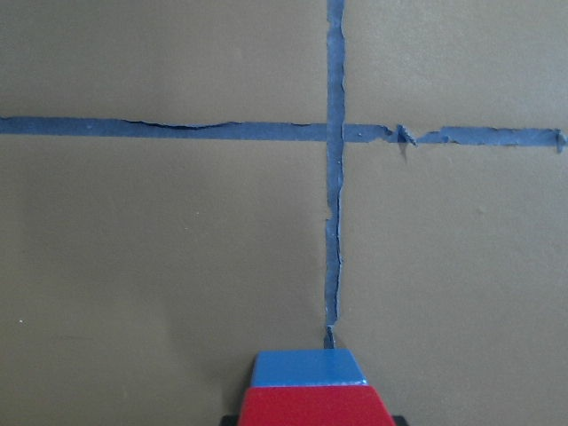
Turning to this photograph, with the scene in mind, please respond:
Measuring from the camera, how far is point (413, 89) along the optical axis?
23.1 centimetres

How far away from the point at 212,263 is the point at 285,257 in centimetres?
4.0

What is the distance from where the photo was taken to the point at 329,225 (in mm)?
228

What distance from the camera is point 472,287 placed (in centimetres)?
22.8

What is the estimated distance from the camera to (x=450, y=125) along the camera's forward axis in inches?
9.09

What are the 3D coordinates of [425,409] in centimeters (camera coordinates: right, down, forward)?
(7.7, 10.6, 22.5)

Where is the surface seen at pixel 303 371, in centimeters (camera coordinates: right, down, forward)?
(0.8, 7.1, 18.8)

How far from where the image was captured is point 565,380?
0.747 ft

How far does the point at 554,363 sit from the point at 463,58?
178mm

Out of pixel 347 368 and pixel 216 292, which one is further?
pixel 216 292

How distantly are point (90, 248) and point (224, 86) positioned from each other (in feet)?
0.377

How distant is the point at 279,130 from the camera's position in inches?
9.02

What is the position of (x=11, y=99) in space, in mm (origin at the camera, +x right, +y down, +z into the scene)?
(-151, -64, 227)

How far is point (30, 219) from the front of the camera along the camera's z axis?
0.738ft

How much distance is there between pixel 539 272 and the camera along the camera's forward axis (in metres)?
0.229

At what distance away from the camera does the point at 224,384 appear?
224 mm

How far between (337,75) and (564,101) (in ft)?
0.425

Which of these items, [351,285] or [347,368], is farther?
[351,285]

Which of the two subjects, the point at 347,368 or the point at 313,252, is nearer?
the point at 347,368

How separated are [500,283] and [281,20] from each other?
0.626ft

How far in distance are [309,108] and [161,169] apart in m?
0.088
